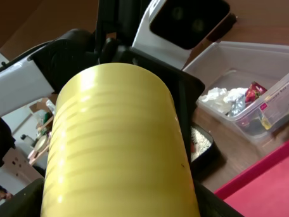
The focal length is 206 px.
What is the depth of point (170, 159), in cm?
8.0
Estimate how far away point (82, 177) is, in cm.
7.1
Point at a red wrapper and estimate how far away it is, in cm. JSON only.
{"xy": [250, 94], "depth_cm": 44.7}
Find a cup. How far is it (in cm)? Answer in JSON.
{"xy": [118, 146], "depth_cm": 7.6}
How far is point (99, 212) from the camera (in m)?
0.065
